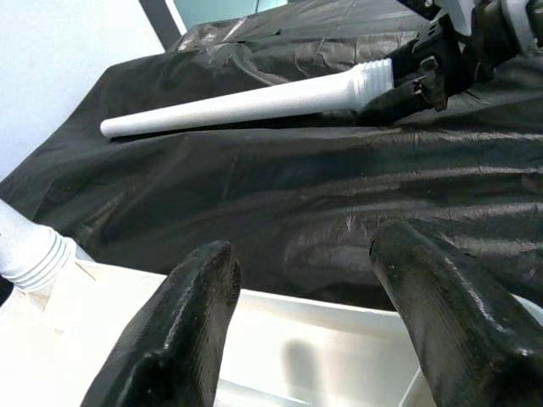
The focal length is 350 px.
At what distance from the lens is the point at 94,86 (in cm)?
59.8

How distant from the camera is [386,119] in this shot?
318 millimetres

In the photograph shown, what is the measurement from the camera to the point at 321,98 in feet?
1.166

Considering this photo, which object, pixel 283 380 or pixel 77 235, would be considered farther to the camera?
pixel 77 235

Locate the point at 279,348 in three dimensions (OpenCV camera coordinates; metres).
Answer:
(0.003, 0.089, 0.212)

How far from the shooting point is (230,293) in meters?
0.093

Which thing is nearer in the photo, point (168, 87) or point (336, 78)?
point (336, 78)

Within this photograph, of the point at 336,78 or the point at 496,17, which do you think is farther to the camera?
the point at 336,78

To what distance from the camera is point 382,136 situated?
0.311 metres

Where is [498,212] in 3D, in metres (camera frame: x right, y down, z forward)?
(0.154, 0.006, 0.237)

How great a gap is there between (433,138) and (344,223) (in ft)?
0.359

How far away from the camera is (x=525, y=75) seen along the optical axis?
31.0 cm

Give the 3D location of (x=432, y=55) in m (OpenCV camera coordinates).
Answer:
(0.127, -0.120, 0.279)

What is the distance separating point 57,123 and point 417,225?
647 mm

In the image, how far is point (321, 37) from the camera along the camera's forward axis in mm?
469

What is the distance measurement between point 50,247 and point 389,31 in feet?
1.410

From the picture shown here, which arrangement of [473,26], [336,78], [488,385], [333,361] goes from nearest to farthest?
[488,385] < [333,361] < [473,26] < [336,78]

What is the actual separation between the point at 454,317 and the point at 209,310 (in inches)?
1.91

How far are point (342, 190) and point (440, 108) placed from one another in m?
0.105

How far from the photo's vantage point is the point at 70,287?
0.275 m

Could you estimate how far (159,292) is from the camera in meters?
0.071

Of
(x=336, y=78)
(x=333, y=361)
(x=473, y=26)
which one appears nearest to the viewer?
(x=333, y=361)

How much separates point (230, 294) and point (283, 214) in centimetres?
20.3
